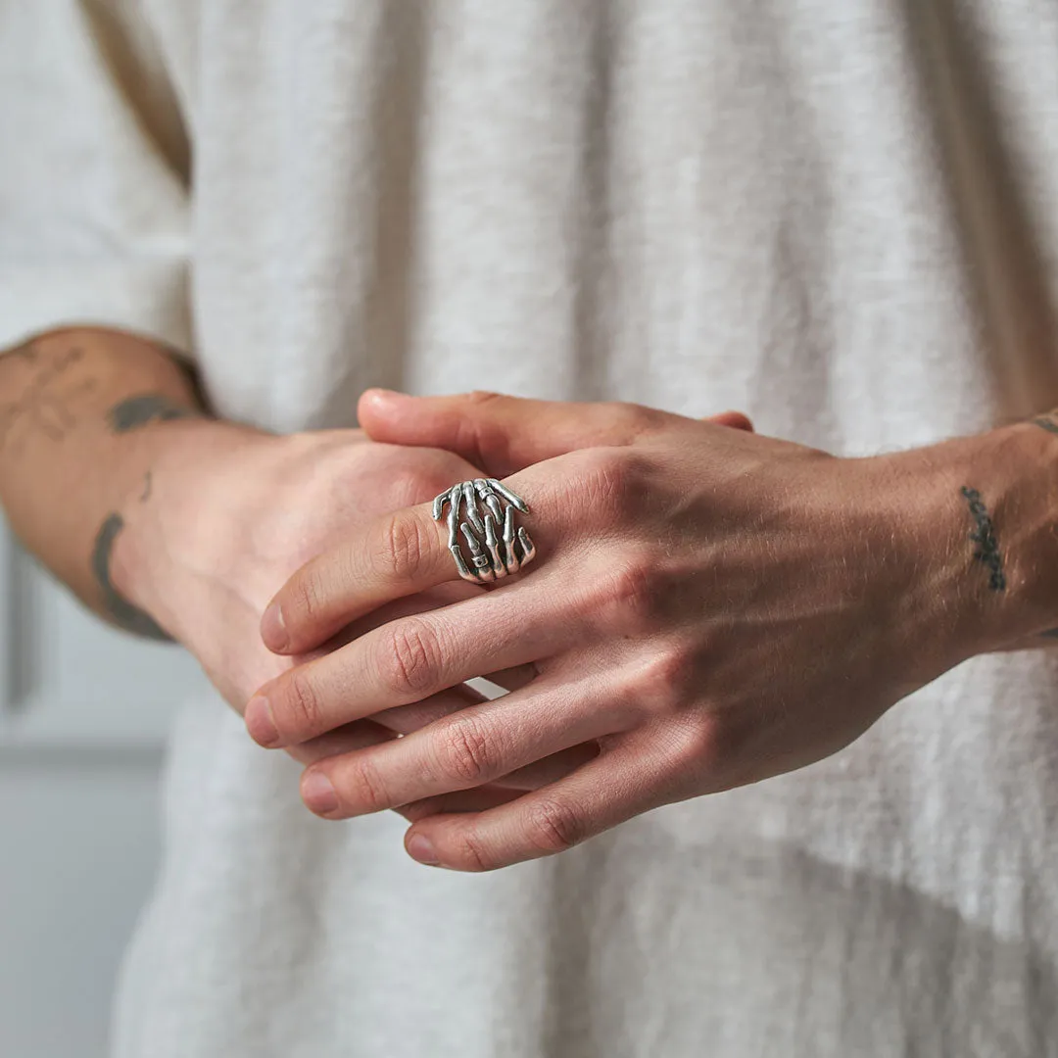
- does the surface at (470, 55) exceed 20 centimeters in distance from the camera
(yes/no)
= Yes
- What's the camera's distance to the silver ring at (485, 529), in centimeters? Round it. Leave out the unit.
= 33
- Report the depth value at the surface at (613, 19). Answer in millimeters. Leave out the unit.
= 433
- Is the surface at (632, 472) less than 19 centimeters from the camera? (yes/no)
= No
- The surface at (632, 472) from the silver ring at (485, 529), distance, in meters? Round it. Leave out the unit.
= 0.04
